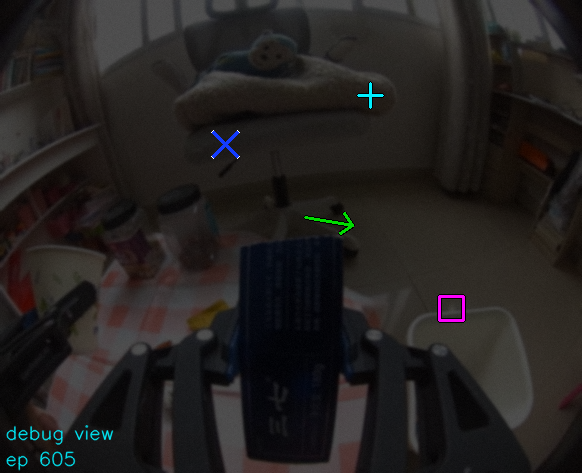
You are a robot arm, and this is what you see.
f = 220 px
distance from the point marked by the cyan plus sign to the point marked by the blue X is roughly 0.357 m
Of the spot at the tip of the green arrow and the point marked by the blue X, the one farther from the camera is the spot at the tip of the green arrow.
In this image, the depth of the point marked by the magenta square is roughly 0.547 m.
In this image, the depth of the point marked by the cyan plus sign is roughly 0.434 m.
